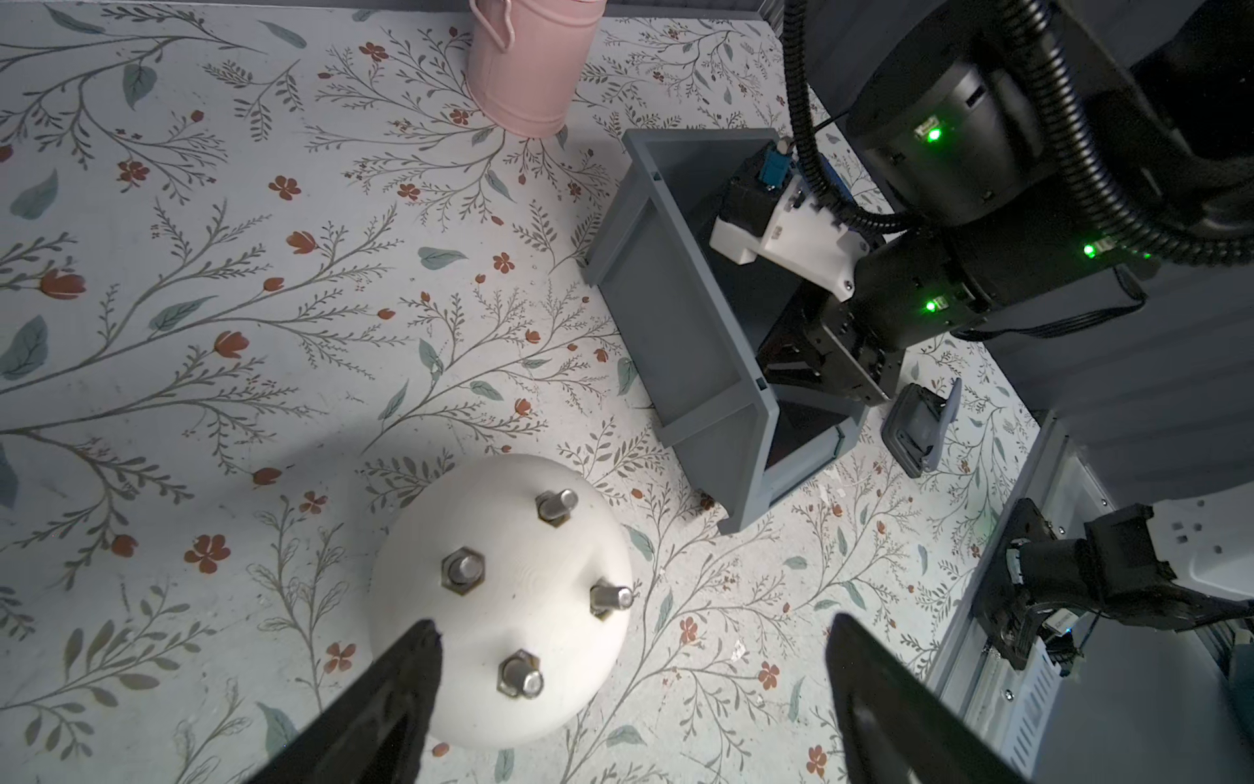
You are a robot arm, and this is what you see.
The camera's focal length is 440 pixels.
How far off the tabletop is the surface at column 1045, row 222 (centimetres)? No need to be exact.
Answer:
24
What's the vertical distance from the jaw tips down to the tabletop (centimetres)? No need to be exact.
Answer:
20
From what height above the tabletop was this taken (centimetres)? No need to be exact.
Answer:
29
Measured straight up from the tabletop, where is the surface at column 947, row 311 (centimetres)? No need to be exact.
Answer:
19
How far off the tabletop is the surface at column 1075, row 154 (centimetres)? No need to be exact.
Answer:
26
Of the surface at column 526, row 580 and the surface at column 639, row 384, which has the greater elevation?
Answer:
surface at column 526, row 580
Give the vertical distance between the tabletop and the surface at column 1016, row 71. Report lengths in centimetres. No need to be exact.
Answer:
26
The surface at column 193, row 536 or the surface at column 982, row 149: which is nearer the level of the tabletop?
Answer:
surface at column 193, row 536
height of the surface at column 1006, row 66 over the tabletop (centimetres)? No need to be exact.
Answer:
26
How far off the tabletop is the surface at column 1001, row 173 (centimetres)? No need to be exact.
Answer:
24
